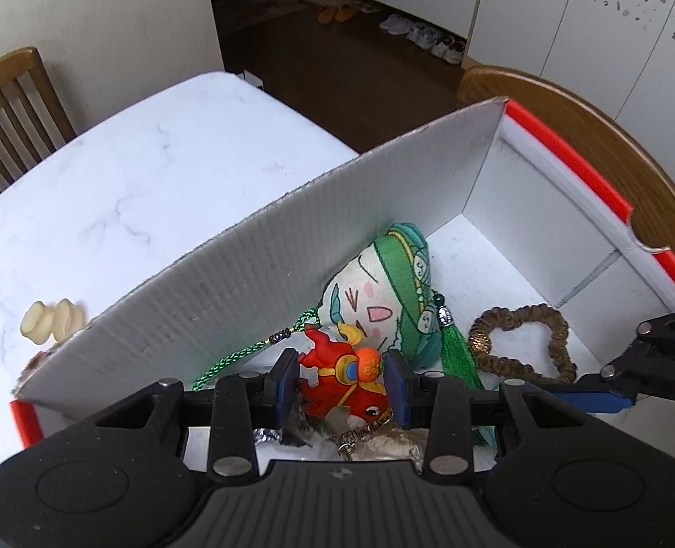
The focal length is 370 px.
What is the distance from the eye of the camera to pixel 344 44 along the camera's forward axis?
1.784 m

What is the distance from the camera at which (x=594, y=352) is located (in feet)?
0.690

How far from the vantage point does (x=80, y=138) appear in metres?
0.319

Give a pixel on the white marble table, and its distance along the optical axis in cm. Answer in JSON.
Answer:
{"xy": [123, 177], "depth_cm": 28.8}

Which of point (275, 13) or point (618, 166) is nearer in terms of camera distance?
point (618, 166)

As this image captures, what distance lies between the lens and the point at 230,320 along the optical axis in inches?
6.59

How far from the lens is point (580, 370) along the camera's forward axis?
0.209 metres

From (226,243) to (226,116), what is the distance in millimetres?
248

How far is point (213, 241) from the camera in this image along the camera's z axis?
12.6cm

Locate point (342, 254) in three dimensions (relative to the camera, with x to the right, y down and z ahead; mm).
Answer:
(3, -10, 194)

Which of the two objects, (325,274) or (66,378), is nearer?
(66,378)

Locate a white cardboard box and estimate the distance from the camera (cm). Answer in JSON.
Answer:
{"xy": [256, 276], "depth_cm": 15.8}

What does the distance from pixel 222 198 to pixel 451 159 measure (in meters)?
0.175

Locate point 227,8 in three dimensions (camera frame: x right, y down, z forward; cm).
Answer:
(-77.7, -186.1, 201.8)

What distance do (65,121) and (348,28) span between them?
1.791 m

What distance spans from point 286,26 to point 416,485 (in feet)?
8.060

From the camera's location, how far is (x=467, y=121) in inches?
6.72

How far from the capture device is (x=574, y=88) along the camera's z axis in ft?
4.027

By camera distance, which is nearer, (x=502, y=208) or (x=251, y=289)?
(x=251, y=289)
